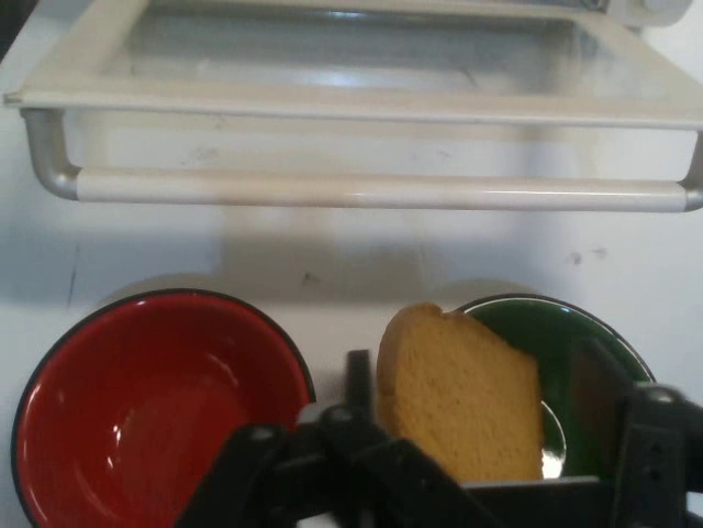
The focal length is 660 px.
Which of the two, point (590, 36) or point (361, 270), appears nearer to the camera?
point (361, 270)

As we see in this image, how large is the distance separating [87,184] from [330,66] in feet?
0.89

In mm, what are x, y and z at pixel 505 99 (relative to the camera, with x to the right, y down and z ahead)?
(84, -89, 364)

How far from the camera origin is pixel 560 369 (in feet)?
1.36

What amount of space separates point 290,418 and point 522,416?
13.4 centimetres

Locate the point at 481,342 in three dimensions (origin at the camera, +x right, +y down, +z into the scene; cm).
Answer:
(7.5, 4.6, 38.4)

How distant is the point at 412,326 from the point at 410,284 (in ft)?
0.41

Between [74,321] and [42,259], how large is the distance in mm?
53

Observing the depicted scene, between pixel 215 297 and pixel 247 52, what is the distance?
261 millimetres

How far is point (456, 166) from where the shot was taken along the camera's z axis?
521 mm

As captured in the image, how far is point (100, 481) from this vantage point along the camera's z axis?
0.36 metres

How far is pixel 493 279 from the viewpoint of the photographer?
1.562ft

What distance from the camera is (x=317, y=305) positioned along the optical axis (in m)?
0.46

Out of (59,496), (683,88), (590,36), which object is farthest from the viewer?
(590,36)

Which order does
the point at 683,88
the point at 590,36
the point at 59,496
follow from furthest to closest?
the point at 590,36
the point at 683,88
the point at 59,496

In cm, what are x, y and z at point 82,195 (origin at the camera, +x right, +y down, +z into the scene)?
(-13.9, -3.5, 34.7)

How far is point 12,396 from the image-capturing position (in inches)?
16.07

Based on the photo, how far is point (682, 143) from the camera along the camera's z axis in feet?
1.81

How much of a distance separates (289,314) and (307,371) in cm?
8.7

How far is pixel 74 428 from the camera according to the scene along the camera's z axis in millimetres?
356

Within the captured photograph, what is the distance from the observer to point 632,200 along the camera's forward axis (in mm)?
365

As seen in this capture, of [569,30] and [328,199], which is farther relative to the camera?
[569,30]

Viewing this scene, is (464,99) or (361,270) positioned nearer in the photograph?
(464,99)
